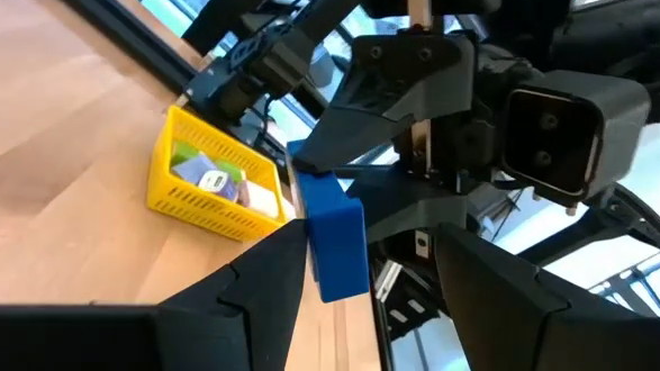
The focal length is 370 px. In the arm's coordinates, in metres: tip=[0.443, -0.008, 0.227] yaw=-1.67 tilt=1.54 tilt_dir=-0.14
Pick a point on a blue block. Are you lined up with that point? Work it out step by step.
Blue block: at (334, 211)
Spot straight below the gripper: (352, 248)
Error right in the image ≈ -0.012 m
Error up in the image ≈ 0.002 m
Image right, in the arm's axes = (cos(yaw), sin(yaw)) = (cos(-1.67), sin(-1.67)) = (-0.099, -0.995)
Image up, in the arm's axes = (-sin(yaw), cos(yaw)) = (0.995, -0.099)
Move = error right × image right + error up × image up = -0.012 × (-0.099, -0.995) + 0.002 × (0.995, -0.099) = (0.003, 0.012) m
Target = tip + move = (0.443, -0.008) + (0.003, 0.012) = (0.446, 0.004) m
Distance to move = √(0.003² + 0.012²) = 0.012 m
Lined up (within 0.02 m)? 0.012 < 0.02, so yes
